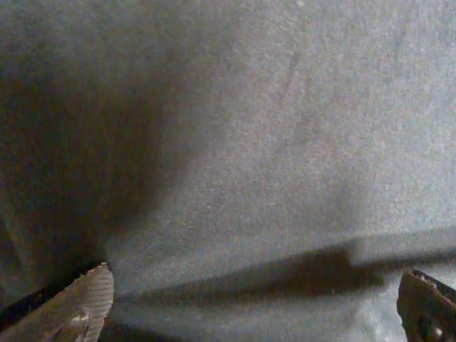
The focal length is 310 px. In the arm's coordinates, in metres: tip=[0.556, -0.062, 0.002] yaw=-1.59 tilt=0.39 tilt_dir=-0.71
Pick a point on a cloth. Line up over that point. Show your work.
Cloth: at (268, 150)
Going straight down, the gripper lands at: (243, 262)
Error right in the picture ≈ 0.009 m
Error up in the picture ≈ 0.039 m
Picture right, in the arm's axes = (cos(yaw), sin(yaw)) = (cos(-1.59), sin(-1.59)) = (-0.019, -1.000)
Picture up, in the arm's axes = (-sin(yaw), cos(yaw)) = (1.000, -0.019)
Move = error right * picture right + error up * picture up = 0.009 * (-0.019, -1.000) + 0.039 * (1.000, -0.019) = (0.039, -0.010) m
New position = tip + move = (0.556, -0.062) + (0.039, -0.010) = (0.595, -0.072) m
Length of the move = sqrt(0.039^2 + (-0.010)^2) = 0.040 m
Lined up already (within 0.02 m)? 0.040 >= 0.02, so no
